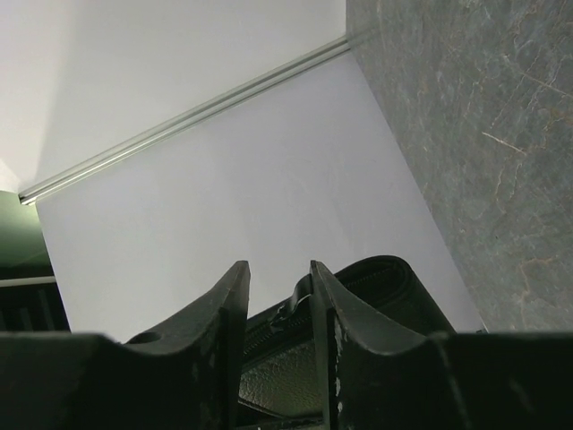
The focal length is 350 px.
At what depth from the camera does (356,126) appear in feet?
2.73

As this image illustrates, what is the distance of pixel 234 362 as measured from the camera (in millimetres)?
96

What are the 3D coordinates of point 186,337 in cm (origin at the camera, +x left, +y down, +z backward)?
(2.0, 2.4, -7.0)

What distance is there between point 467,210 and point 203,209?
0.59 meters

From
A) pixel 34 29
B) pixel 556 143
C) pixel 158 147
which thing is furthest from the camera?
pixel 158 147

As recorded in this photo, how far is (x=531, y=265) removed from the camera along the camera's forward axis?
0.41 m

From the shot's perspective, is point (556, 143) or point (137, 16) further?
point (137, 16)

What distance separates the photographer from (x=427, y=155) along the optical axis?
0.59 meters

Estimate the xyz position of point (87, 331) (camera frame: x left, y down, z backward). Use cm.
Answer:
(51.3, 29.9, -90.0)

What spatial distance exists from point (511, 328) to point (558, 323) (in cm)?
16.3

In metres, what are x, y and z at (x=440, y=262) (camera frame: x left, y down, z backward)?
(-0.347, 0.105, -0.774)

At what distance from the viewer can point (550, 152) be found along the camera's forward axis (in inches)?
11.54

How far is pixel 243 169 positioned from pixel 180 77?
0.25 meters

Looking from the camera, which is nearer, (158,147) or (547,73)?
(547,73)

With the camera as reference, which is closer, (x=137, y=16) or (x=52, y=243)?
(x=137, y=16)

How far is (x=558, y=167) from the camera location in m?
0.29

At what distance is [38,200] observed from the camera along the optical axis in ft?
3.14

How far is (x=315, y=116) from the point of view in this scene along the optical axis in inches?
33.45

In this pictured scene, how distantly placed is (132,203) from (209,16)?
0.51 m

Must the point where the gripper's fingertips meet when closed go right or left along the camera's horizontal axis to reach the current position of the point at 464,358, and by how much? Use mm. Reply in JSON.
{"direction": "right", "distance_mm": 19}

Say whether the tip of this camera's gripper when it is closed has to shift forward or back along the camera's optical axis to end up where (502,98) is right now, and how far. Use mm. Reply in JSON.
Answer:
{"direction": "forward", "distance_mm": 177}

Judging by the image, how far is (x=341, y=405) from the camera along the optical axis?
74 mm

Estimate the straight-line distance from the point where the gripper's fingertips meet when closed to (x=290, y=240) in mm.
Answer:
686

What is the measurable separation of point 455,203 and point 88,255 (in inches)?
34.63

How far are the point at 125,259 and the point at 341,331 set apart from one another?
931mm

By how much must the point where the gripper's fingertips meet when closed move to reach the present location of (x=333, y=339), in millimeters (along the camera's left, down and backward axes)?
(-13, 8, 67)

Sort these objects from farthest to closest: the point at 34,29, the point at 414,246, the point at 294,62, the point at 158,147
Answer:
the point at 158,147 > the point at 294,62 > the point at 414,246 > the point at 34,29
